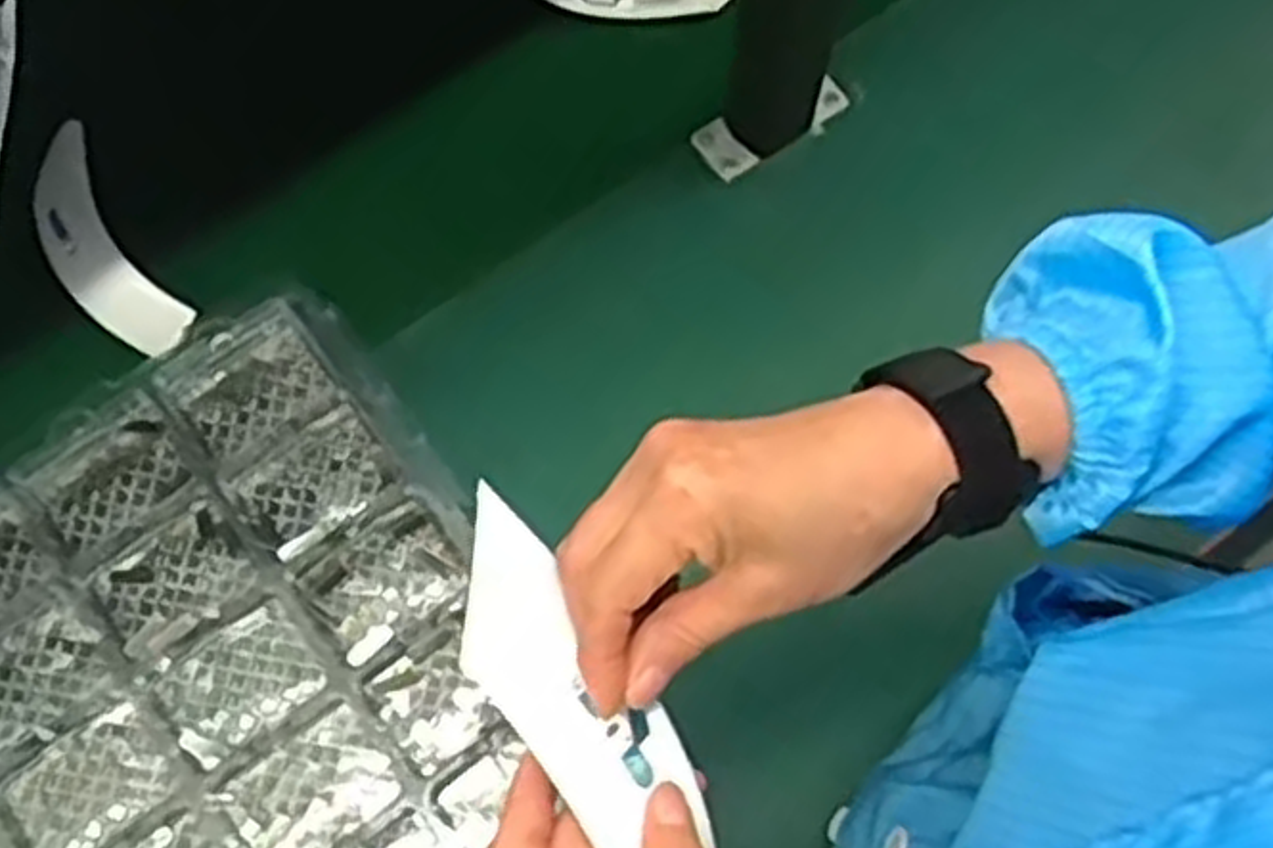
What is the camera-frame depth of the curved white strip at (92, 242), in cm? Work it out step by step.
Edge pixels: (49, 144), (175, 349)
Actual span across the view ≈ 14.9 cm
Span in the image = √((175 − 49)² + (349 − 144)²) = 241 px
Focal length ≈ 1250 px
Distance = focal length × actual span ÷ span in the image = 1250 × 14.9 ÷ 241 = 77.3 cm
